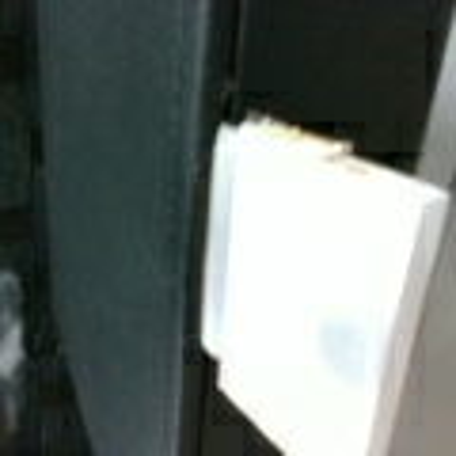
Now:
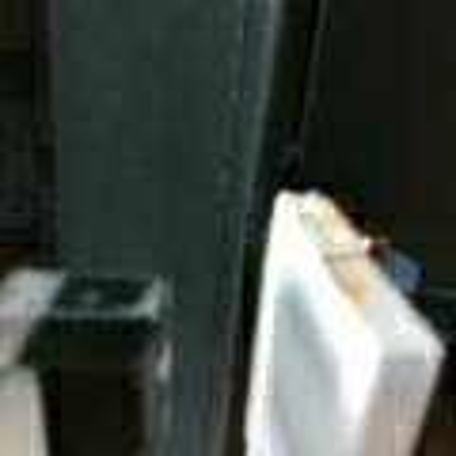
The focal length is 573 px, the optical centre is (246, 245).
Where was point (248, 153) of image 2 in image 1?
[192, 90]
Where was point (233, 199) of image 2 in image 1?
[182, 133]
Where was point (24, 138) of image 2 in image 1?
[17, 121]
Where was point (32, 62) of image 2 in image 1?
[23, 46]
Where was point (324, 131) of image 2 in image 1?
[257, 70]
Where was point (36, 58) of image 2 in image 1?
[27, 42]
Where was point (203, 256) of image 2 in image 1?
[160, 189]
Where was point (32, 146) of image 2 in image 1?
[24, 128]
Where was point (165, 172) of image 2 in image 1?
[130, 121]
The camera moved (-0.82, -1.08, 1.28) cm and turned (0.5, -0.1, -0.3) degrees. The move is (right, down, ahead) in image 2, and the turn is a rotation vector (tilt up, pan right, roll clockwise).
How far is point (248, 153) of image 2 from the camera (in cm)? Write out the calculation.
Same point in image 1: (192, 90)
Lens distortion: small
Corrected for the turn = (192, 90) rotated by (-0.5, 0.1, 0.3) degrees = (194, 95)
Shift in y = 95 − 153 = -58 px
Pixels from centre = 95 − 245 = -150 px
Depth = (focal length × move down − pixels from centre × move ahead) ÷ shift = (573 × (-1.08) − (-150) × 1.28) ÷ (-58) = (-618.84 − (-192)) ÷ (-58) = -426.84 ÷ (-58) = 7.4 cm
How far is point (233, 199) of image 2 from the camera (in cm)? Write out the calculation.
Same point in image 1: (182, 133)
Lens distortion: small
Corrected for the turn = (182, 133) rotated by (-0.5, 0.1, 0.3) degrees = (184, 138)
Shift in y = 138 − 199 = -61 px
Pixels from centre = 138 − 245 = -107 px
Depth = (focal length × move down − pixels from centre × move ahead) ÷ shift = (573 × (-1.08) − (-107) × 1.28) ÷ (-61) = (-618.84 − (-136.96)) ÷ (-61) = -481.88 ÷ (-61) = 7.9 cm
